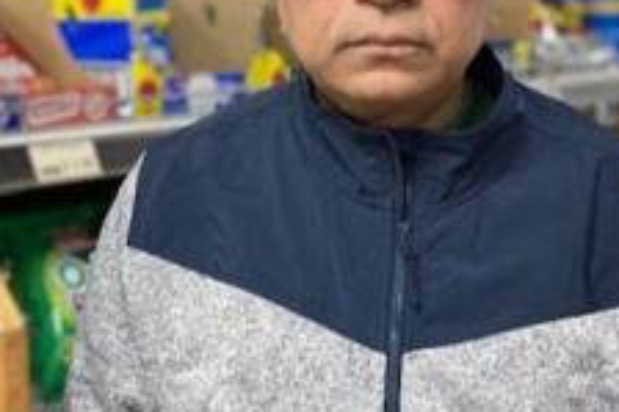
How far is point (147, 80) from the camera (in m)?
1.61
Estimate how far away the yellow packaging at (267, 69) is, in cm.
173.8
